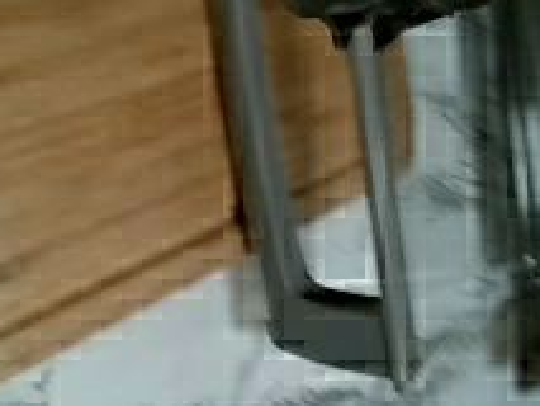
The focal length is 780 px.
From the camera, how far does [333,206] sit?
36.6cm

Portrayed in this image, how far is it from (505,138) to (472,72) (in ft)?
0.151

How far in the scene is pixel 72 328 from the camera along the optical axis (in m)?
0.291

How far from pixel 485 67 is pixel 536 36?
0.040 metres

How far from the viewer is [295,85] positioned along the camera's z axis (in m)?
0.352

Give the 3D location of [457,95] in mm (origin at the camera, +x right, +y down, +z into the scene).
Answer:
(105, -61, 443)

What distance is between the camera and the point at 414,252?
1.397 feet

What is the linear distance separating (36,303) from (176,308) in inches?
2.84

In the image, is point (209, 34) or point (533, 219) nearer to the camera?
point (209, 34)

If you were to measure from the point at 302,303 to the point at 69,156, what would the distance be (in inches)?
4.37

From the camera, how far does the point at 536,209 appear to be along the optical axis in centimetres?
43.7

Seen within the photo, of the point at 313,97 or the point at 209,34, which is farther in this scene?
the point at 313,97

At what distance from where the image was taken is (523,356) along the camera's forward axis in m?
0.483

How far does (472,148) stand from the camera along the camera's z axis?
0.451 meters

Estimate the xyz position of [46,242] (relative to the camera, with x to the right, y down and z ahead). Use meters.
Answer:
(-0.082, 0.015, 0.285)

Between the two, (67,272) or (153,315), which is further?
(153,315)

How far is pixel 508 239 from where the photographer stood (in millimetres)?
471

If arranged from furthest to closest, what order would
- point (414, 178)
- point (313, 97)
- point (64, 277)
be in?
point (414, 178) > point (313, 97) > point (64, 277)

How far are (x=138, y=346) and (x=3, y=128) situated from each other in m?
0.110

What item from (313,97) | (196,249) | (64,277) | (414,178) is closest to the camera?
(64,277)

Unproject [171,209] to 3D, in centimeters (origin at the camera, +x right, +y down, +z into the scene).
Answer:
(-4.0, 0.3, 31.5)

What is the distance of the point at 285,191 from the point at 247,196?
0.055 ft

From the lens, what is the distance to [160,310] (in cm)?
33.5
